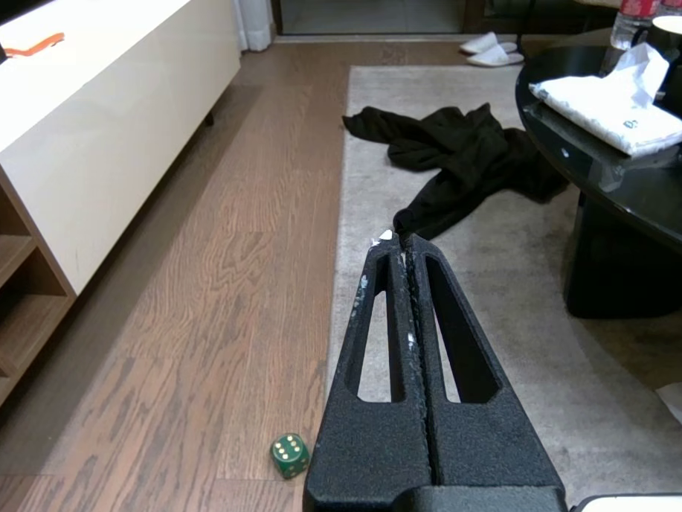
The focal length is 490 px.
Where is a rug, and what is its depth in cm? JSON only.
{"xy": [587, 367], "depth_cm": 87.8}
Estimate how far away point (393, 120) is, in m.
1.482
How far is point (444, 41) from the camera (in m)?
2.174
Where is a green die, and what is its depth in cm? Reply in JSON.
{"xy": [290, 452], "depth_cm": 73.2}
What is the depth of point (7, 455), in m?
0.788
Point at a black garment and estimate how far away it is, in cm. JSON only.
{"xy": [489, 161], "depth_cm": 125.8}
